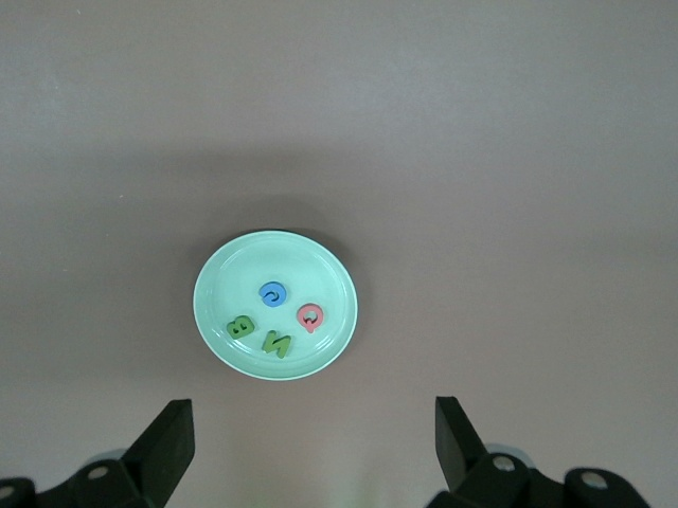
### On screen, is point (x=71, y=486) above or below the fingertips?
below

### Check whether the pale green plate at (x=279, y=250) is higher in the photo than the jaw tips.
yes

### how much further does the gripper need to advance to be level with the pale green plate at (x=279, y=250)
33.7 cm

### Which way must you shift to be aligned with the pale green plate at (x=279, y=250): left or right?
left

